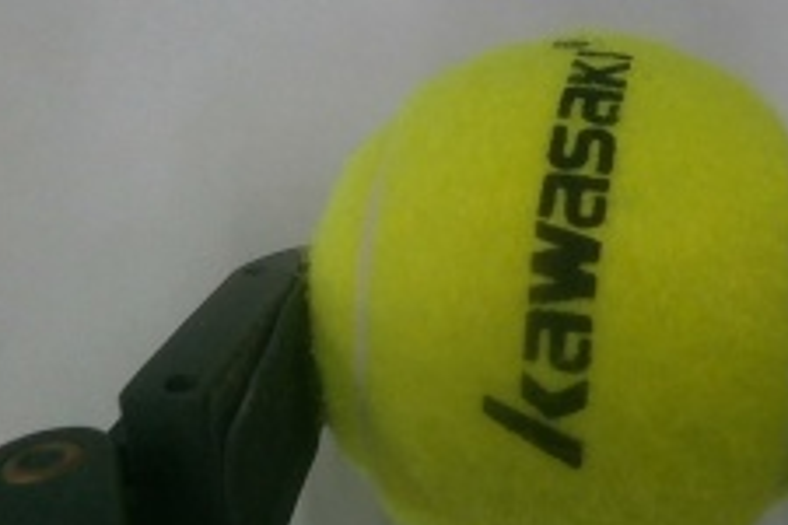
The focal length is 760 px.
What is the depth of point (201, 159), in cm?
13.0
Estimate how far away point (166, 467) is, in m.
0.065
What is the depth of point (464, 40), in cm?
14.2
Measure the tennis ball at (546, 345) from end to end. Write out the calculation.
Actual size: about 5.1 cm
Opposite edges: (385, 507), (776, 116)
Size in pixels = sqrt((776 - 385)^2 + (507 - 116)^2) = 553 px
